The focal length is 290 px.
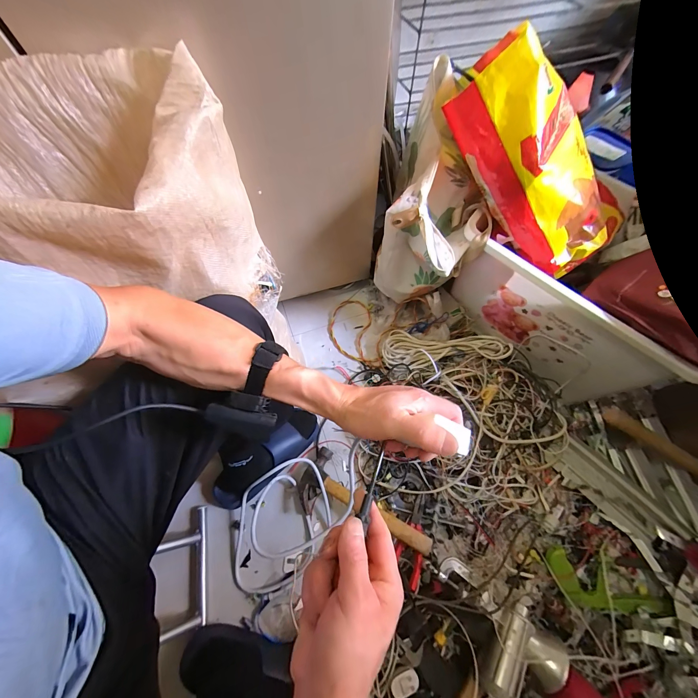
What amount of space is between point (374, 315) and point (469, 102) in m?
0.534

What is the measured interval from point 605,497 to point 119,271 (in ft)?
3.148

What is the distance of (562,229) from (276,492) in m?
0.836

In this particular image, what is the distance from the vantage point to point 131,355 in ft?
0.968

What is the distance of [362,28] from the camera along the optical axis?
0.449m

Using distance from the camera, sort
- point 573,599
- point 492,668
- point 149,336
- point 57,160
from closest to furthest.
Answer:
point 149,336, point 57,160, point 492,668, point 573,599

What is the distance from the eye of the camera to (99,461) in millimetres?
332

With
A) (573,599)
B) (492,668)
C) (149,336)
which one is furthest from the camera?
(573,599)

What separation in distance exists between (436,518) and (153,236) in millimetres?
699

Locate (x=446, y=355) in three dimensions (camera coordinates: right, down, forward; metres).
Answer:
(0.271, 0.018, 0.819)

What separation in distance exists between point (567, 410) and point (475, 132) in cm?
67.5

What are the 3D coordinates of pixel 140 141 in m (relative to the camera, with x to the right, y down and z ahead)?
(-0.287, -0.285, 0.404)

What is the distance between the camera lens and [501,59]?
44.3 cm

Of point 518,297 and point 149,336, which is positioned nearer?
point 149,336

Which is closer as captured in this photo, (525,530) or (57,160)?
(57,160)

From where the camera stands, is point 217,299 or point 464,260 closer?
point 217,299

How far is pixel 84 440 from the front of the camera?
0.324 metres

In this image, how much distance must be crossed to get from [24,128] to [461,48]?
4.945ft

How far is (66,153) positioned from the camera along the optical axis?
1.233 ft

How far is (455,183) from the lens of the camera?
2.138 feet

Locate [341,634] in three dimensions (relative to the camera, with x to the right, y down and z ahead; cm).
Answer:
(-0.6, 21.1, 21.8)

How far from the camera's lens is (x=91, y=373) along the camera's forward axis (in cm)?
41.4

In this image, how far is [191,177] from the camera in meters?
0.307
